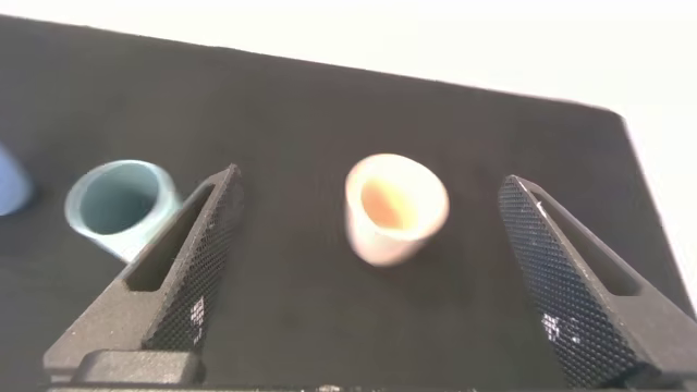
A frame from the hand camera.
[request] How much distance separates the camera from the teal cup at <120, 201>? [cm] Just the number.
[reply] 31.3
[request] How far away does the cream cup at <394, 207> sit from the point where this was shot? [cm] Just the number.
[reply] 37.1
[request] Estimate the distance between the camera and the surface at <117, 230>. [cm] Just the number.
[reply] 31.0
[request] Find which of the surface at <695, 224> and the surface at <73, 319> lies farther from the camera.
[reply] surface at <695, 224>
[request] I need to know which of the surface at <243, 248> and the surface at <276, 17> is farther from the camera.
[reply] surface at <276, 17>
